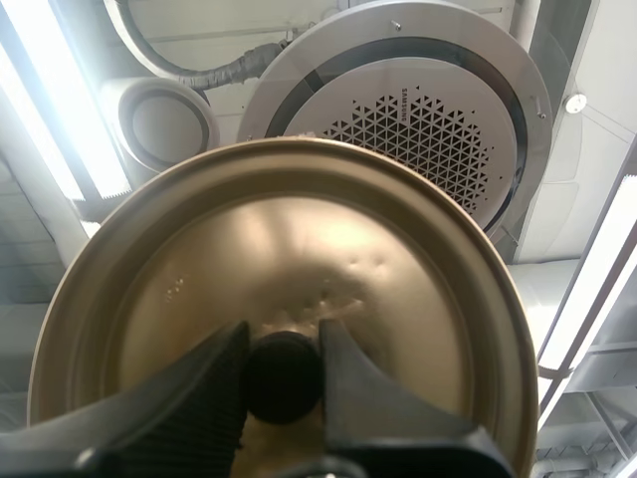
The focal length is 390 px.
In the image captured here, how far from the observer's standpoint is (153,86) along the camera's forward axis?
3.519 ft

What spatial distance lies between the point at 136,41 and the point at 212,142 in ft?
1.325

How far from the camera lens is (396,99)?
101.7 cm

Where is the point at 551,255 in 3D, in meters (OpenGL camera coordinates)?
(1.193, -0.091, -2.027)

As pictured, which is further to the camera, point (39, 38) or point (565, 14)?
point (565, 14)

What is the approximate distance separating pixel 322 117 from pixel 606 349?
1730 mm

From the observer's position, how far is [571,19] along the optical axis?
4.464 ft

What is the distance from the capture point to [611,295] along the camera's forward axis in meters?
1.390

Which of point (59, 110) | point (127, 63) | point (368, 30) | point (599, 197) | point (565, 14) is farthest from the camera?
point (599, 197)

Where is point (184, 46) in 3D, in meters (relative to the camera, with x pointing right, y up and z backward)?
(-0.625, 0.850, -1.701)

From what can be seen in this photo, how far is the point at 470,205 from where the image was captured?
1.217m

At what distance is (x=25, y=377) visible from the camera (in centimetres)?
234.8

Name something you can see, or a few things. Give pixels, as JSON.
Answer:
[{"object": "gold lid", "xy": [298, 250]}]

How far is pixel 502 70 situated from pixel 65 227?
194.4 centimetres

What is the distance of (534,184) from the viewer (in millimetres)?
1224

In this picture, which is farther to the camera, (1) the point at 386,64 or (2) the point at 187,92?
(2) the point at 187,92

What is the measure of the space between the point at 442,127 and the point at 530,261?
1.212m

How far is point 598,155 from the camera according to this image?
5.649ft
